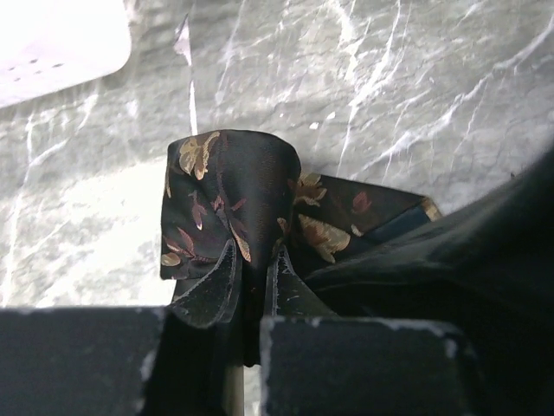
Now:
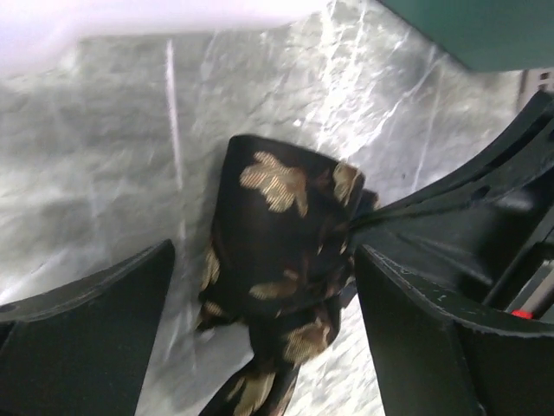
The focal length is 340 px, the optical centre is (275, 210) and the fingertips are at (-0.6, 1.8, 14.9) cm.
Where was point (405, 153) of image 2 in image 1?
[512, 144]
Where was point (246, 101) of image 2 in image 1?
[255, 115]
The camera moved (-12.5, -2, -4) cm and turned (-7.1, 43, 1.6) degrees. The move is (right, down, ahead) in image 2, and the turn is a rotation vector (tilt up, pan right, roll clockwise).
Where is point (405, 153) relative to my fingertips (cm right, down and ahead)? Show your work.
Same point in image 1: (512, 144)
Lens distortion: small
Corrected for the turn = (512, 144) rotated by (7.1, -43, -1.6) degrees = (226, 110)
Shift in x = 226 − 405 = -179 px
Pixels from centre = 226 − 275 = -49 px
Depth = (focal length × move right − pixels from centre × move ahead) ÷ shift = (340 × (-12.5) − (-49) × (-4)) ÷ (-179) = (-4250 − 196) ÷ (-179) = -4446 ÷ (-179) = 24.8 cm
Right of the camera = (x − centre x) × depth ÷ focal length = (405 − 275) × 24.8 ÷ 340 = 9.5 cm
Down from the camera = (y − centre y) × depth ÷ focal length = (153 − 210) × 24.8 ÷ 340 = -4.2 cm
From the fingertips = (right, down, depth) − fingertips = (9.5, -4.2, 24.8) − (-0.6, 1.8, 14.9) = (10.1, -6.0, 9.9) cm
Would the fingertips close on that exact spot? no
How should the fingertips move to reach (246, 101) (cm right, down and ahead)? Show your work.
Same point in image 1: (255, 115)
Lens distortion: small
Corrected for the turn = (255, 115) rotated by (7.1, -43, -1.6) degrees = (-101, 14)
Shift in x = -101 − 246 = -347 px
Pixels from centre = -101 − 275 = -376 px
Depth = (focal length × move right − pixels from centre × move ahead) ÷ shift = (340 × (-12.5) − (-376) × (-4)) ÷ (-347) = (-4250 − 1504) ÷ (-347) = -5754 ÷ (-347) = 16.6 cm
Right of the camera = (x − centre x) × depth ÷ focal length = (246 − 275) × 16.6 ÷ 340 = -1.4 cm
Down from the camera = (y − centre y) × depth ÷ focal length = (101 − 210) × 16.6 ÷ 340 = -5.3 cm
From the fingertips = (right, down, depth) − fingertips = (-1.4, -5.3, 16.6) − (-0.6, 1.8, 14.9) = (-0.8, -7.1, 1.7) cm
Would the fingertips close on that exact spot? no
